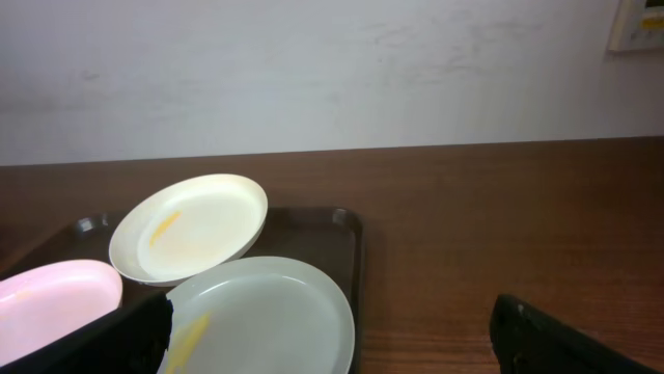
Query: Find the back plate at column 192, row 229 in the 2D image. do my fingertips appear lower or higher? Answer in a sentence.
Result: The fingertips are lower in the 2D image.
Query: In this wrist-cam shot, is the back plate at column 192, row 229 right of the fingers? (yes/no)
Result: no
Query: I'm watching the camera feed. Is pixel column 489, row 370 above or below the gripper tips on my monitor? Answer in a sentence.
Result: In the image, pixel column 489, row 370 is below the gripper tips.
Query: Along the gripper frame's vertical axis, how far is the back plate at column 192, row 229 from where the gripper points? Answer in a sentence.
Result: The up/down offset of the back plate at column 192, row 229 from the tool axis, in the gripper's own frame, is 156 mm down.
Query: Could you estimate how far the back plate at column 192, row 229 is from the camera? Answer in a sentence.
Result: The back plate at column 192, row 229 has a depth from the camera of 426 mm.
